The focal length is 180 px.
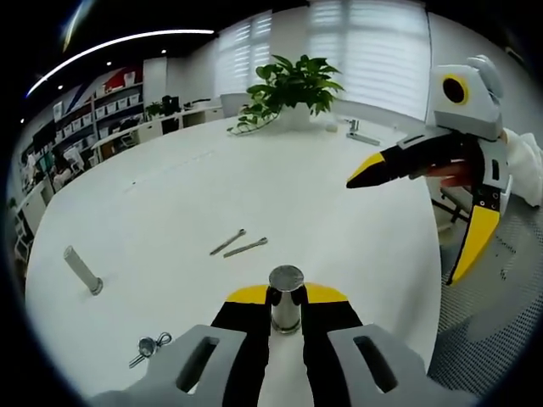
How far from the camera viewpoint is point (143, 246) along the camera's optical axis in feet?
0.59

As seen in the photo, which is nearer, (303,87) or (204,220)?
(204,220)

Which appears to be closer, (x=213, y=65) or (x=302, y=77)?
(x=302, y=77)

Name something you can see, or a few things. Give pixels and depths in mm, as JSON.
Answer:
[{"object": "short metal pin", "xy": [285, 298], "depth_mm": 94}]

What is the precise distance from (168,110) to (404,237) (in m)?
3.64

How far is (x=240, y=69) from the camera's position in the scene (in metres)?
2.53

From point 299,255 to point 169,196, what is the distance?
253mm

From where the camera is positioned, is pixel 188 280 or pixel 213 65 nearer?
pixel 188 280

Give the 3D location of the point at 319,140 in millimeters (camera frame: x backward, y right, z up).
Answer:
(-615, 133, 244)

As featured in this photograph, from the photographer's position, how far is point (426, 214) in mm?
264

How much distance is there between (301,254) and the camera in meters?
0.19

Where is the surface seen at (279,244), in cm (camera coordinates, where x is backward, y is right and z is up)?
(-20.4, -0.4, -4.3)

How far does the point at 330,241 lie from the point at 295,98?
0.62m

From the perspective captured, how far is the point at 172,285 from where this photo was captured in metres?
0.15

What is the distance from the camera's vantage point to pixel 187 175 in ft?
1.15

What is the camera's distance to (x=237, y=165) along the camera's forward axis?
389mm

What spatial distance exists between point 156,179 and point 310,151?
0.41 metres

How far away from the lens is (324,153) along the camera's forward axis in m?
0.48
